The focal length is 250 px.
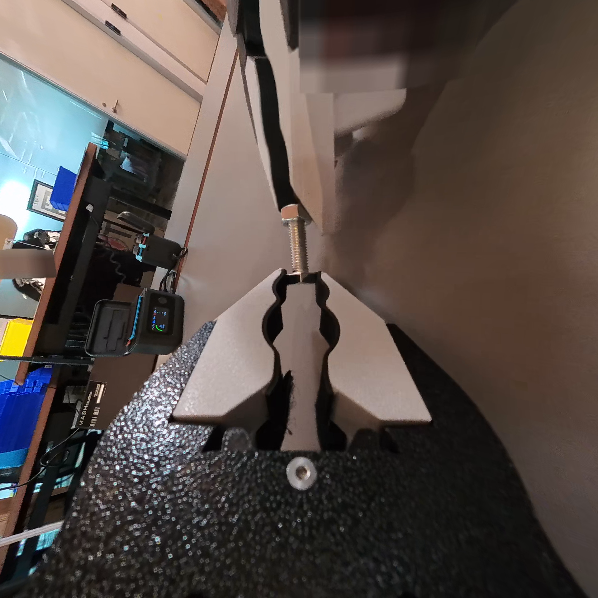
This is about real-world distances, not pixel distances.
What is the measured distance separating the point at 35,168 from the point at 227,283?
12.825ft

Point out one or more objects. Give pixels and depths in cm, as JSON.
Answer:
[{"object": "bolt", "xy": [299, 249], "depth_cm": 13.6}]

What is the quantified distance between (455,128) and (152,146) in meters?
4.392

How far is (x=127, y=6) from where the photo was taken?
121.17 inches

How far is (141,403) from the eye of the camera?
66 millimetres

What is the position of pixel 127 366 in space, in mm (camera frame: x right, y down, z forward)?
(-303, 119, 442)

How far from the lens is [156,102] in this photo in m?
3.368

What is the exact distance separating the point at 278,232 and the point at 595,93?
0.174 meters

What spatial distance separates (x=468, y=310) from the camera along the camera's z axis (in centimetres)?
9.8

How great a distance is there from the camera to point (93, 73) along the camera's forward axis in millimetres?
2933

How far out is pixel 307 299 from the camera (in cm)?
16.8

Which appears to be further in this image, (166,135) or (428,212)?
(166,135)

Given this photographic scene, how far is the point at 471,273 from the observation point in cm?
10.1

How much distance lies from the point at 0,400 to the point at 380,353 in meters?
1.832

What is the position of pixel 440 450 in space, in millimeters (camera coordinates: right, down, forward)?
(32, 34, 57)

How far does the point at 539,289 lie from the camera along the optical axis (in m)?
0.085

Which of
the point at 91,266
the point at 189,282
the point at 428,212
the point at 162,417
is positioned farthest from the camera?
the point at 91,266

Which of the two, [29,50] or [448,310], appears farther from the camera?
[29,50]
